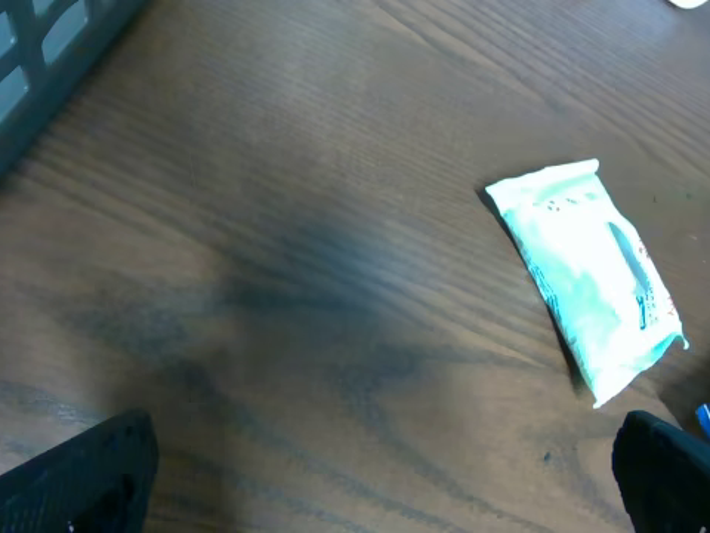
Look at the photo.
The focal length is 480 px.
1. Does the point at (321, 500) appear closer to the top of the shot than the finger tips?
No.
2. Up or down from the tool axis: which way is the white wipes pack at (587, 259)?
Down.
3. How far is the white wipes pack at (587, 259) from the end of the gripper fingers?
Roughly 0.188 meters.
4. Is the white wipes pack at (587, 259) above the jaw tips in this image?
Yes.
